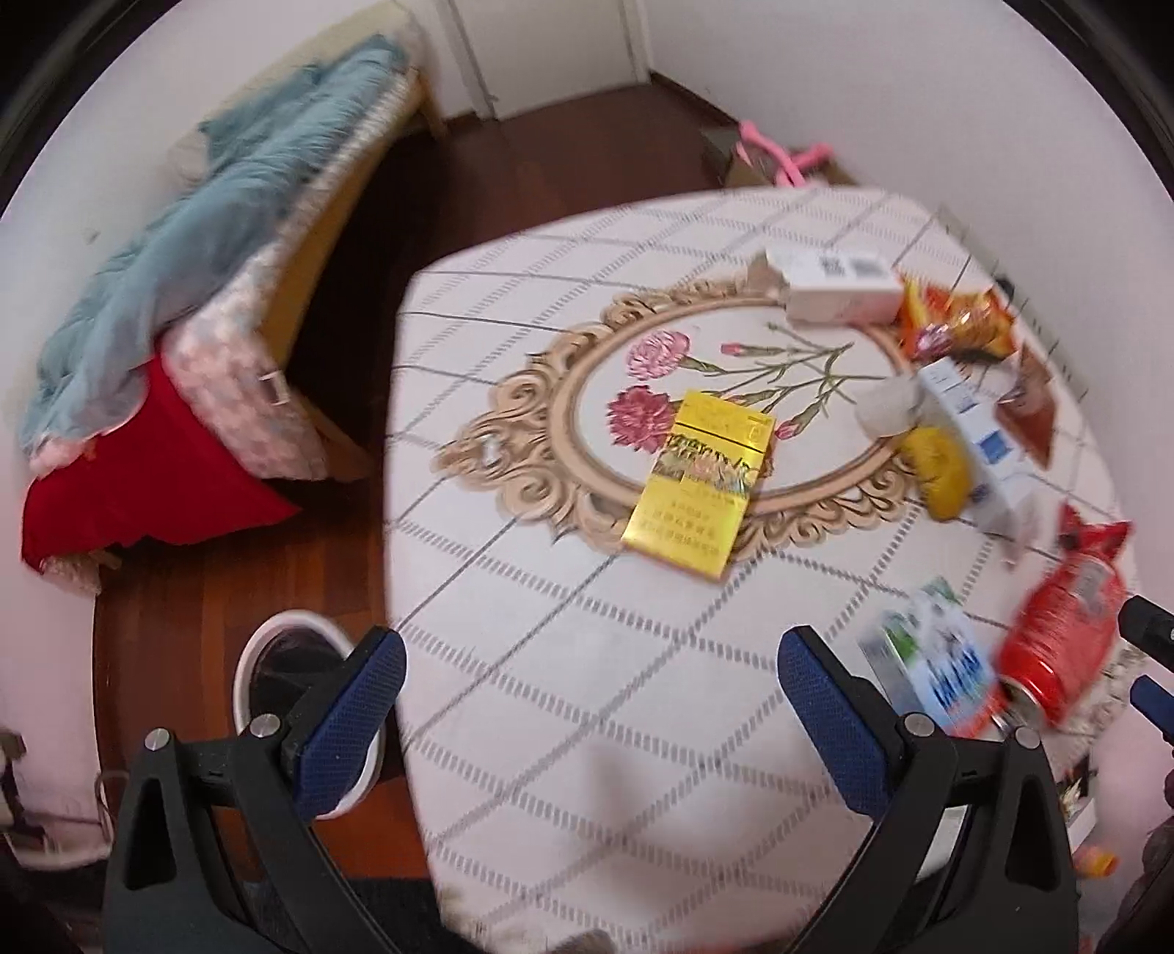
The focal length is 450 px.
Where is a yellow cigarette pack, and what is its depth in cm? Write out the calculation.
Position in the image: (687, 518)
Edges: (654, 465), (747, 499)
Apparent span = sqrt((747 - 654)^2 + (499 - 465)^2) = 99 px
Physical span ≈ 5.4 cm
Distance = focal length * physical span / apparent span = 450 * 5.4 / 99 = 24.5 cm
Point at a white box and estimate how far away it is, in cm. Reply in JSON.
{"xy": [817, 286], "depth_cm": 25.1}
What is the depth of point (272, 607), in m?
0.77
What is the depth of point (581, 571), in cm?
24.1
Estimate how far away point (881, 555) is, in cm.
21.1
